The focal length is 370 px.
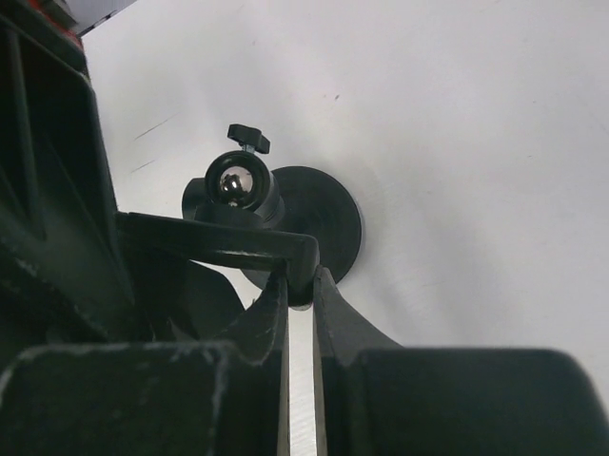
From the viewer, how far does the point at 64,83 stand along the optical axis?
9.8 cm

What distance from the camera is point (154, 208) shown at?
15.83 inches

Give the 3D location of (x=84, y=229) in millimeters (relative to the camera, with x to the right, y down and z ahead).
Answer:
(-52, -1, 86)

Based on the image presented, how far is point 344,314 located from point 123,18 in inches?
22.40

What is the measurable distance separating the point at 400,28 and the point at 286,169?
0.627ft

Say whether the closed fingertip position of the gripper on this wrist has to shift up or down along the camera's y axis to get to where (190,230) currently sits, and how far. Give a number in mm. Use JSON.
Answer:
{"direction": "up", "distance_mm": 18}

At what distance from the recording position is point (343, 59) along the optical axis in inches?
14.86

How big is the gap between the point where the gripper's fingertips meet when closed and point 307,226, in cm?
15.8

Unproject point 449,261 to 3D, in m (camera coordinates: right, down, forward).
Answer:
(0.117, 0.023, 0.301)

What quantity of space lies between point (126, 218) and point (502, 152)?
299 mm

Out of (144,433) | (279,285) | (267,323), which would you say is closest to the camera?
(144,433)

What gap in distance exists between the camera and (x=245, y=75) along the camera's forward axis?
409mm

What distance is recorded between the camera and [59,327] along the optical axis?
0.250ft

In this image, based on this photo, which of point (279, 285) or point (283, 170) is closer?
point (279, 285)

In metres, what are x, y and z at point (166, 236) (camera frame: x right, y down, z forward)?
(-0.047, 0.001, 0.124)

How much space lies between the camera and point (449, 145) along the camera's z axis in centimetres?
32.4

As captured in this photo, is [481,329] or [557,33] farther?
[557,33]

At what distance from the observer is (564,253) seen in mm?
278

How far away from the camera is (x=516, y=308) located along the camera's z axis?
0.28m

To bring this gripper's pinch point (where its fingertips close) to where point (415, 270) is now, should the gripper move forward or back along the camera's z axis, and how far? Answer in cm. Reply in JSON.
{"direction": "forward", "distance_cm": 15.8}

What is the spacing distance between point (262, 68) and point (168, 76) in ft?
0.41

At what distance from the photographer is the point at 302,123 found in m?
0.37

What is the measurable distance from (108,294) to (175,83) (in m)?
0.42

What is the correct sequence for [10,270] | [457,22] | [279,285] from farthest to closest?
[457,22] → [279,285] → [10,270]

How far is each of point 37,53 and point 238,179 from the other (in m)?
0.07

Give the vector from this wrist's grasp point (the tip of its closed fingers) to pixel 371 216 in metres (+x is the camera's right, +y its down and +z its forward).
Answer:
(0.060, -0.033, 0.180)

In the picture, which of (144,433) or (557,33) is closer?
(144,433)
